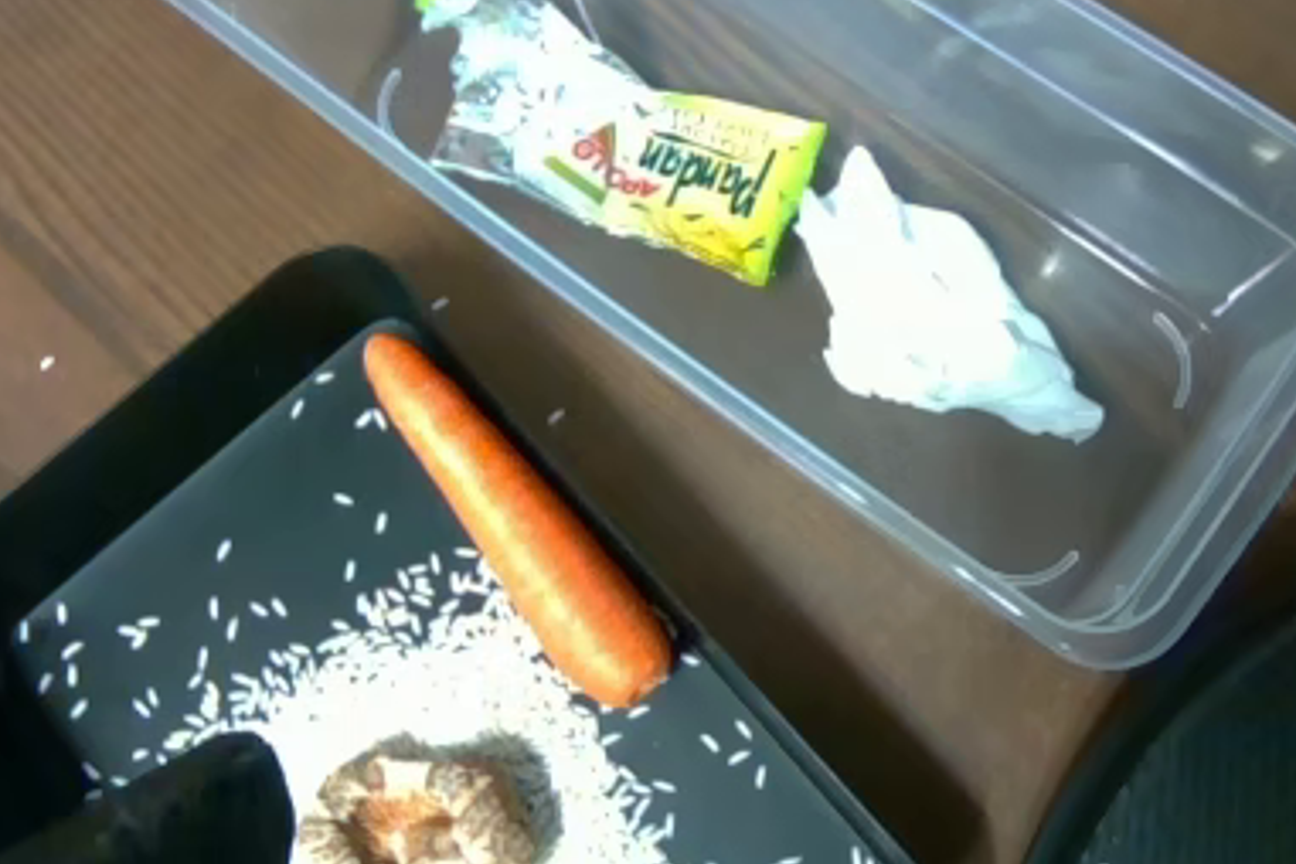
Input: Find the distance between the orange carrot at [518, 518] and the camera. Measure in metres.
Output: Roughly 0.322 m from the viewpoint.
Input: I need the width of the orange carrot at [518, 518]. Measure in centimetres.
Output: The orange carrot at [518, 518]: about 2.8 cm.
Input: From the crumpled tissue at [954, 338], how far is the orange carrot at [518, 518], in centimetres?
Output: Close to 13.6 cm.
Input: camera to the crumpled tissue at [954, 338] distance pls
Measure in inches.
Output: That's 12.5 in.
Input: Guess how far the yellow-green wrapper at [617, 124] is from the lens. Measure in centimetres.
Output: Estimated at 35.3 cm.
